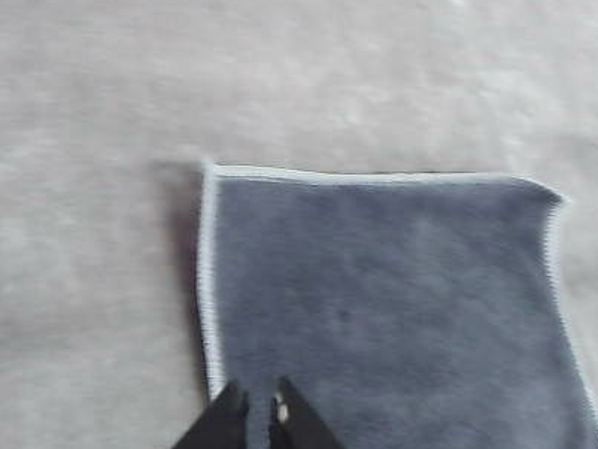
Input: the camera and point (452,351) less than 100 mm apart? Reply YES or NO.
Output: NO.
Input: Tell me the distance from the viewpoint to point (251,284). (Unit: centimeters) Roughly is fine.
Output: Point (251,284) sits about 30 cm away.
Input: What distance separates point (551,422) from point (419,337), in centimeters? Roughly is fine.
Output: It's about 9 cm.
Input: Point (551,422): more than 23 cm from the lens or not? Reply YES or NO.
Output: YES.
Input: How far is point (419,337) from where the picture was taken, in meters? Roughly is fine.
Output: Close to 0.34 m.
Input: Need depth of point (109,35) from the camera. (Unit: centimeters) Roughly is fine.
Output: It's roughly 30 cm from the lens.
